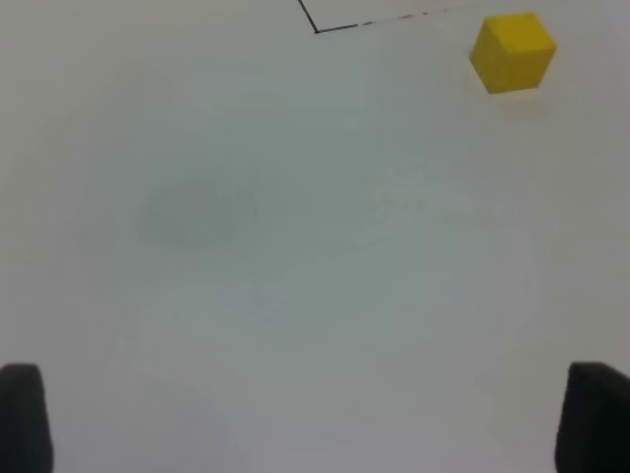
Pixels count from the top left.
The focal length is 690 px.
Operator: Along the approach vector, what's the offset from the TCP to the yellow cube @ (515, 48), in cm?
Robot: Roughly 39.0 cm.
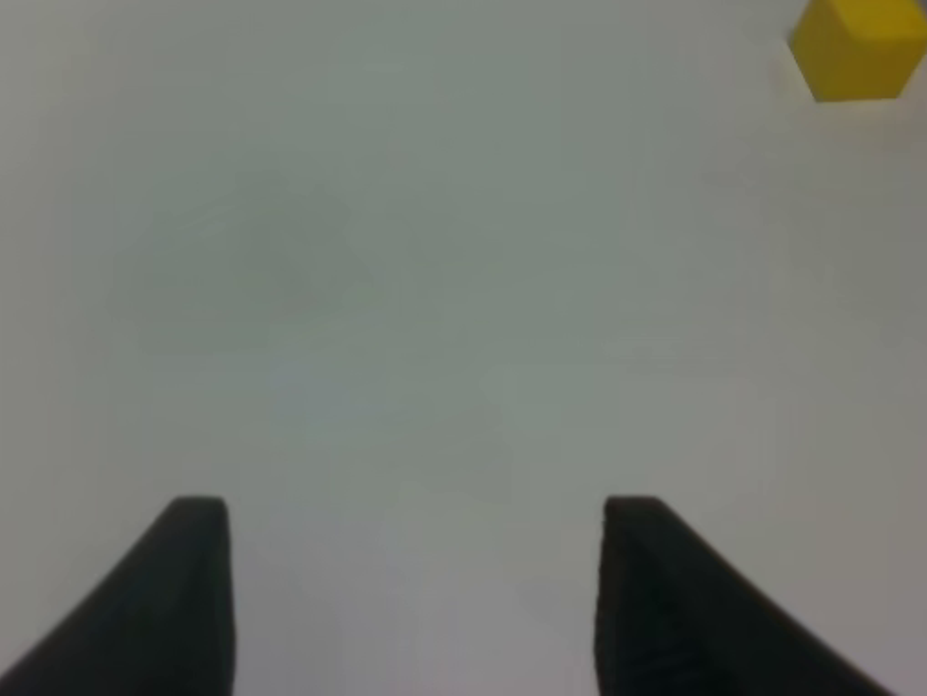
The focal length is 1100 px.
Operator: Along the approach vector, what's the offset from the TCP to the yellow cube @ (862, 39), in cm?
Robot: Roughly 37.1 cm.
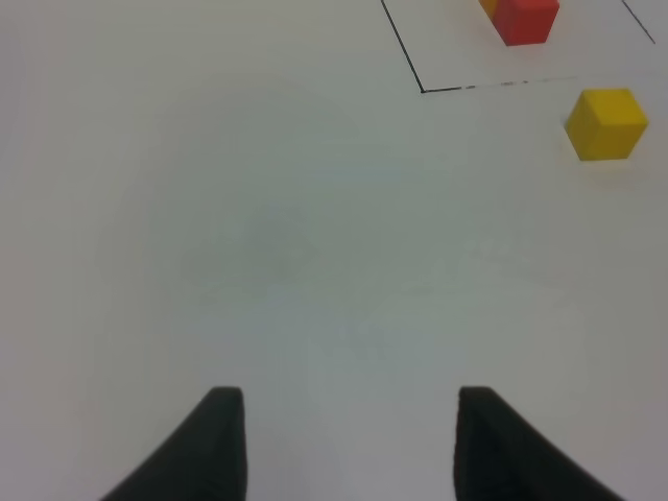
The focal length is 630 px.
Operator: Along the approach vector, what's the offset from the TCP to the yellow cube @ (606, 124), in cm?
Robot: Roughly 37.1 cm.
